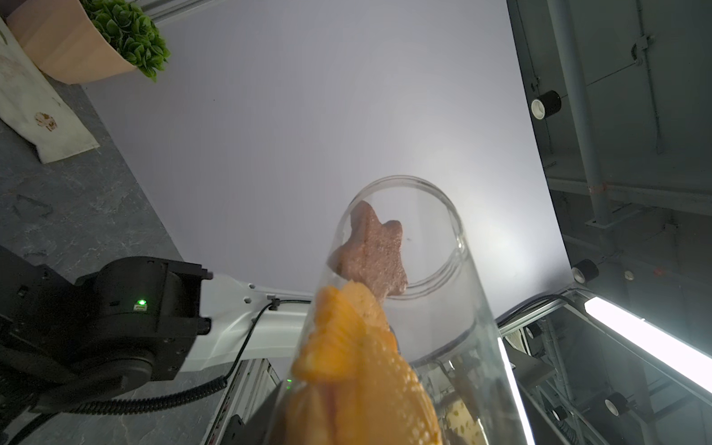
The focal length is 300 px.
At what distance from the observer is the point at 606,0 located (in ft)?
6.500

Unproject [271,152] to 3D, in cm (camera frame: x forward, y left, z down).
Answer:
(73.5, 19.2, -15.3)

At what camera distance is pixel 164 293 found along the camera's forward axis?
0.719 ft

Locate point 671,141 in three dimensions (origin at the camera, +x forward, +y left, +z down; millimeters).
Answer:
(1882, -2197, -529)

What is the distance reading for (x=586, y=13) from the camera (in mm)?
2120

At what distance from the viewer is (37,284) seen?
202 millimetres

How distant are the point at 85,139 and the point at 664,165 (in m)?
2.876

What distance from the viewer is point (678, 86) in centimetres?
175.2

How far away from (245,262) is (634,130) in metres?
2.790

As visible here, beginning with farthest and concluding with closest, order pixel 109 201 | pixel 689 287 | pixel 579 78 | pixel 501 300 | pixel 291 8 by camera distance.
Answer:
pixel 689 287
pixel 579 78
pixel 501 300
pixel 291 8
pixel 109 201

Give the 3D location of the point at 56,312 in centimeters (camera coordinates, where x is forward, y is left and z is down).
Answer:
(19.2, 17.0, 4.8)

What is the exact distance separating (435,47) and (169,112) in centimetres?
61.6

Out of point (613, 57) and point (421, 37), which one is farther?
point (613, 57)

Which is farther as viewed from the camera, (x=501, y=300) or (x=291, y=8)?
(x=501, y=300)

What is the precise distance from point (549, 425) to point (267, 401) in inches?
2.77

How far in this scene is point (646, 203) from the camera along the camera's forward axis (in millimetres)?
1808

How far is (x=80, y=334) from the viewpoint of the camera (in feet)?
0.623

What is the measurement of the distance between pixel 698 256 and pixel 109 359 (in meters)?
3.155

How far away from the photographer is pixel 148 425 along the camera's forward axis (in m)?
0.457

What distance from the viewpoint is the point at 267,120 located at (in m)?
0.720

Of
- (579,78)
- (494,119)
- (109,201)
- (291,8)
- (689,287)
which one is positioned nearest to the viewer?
(109,201)

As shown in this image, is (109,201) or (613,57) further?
(613,57)

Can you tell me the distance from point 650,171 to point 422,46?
2.201 metres
